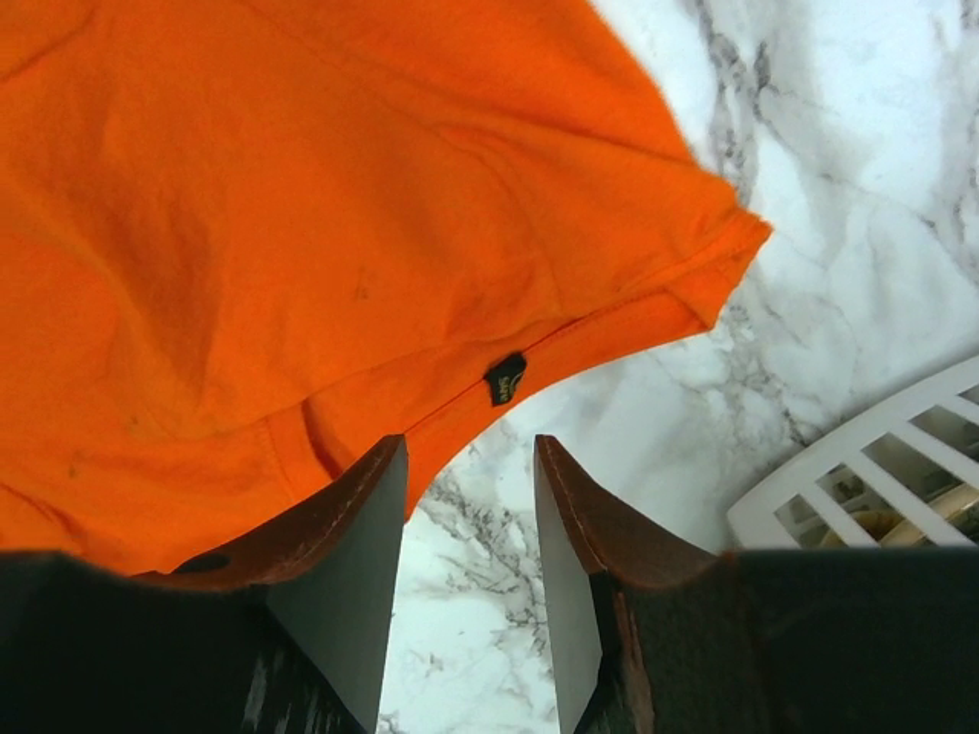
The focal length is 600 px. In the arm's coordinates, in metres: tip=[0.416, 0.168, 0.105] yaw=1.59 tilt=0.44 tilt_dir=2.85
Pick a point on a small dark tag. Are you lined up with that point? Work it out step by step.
Small dark tag: at (505, 376)
Spot straight below the gripper: (445, 333)
Offset right in the picture ≈ 0.021 m
Offset up in the picture ≈ -0.018 m
Picture right, in the arm's axes = (cos(yaw), sin(yaw)) = (cos(1.59), sin(1.59)) = (-0.019, 1.000)
Picture up, in the arm's axes = (-sin(yaw), cos(yaw)) = (-1.000, -0.019)
Move = offset right * picture right + offset up * picture up = 0.021 * (-0.019, 1.000) + (-0.018) * (-1.000, -0.019) = (0.018, 0.021) m
Target = tip + move = (0.416, 0.168) + (0.018, 0.021) = (0.434, 0.189) m
Length of the move = sqrt(0.018^2 + 0.021^2) = 0.028 m
Lined up (within 0.02 m)? 0.028 >= 0.02, so no
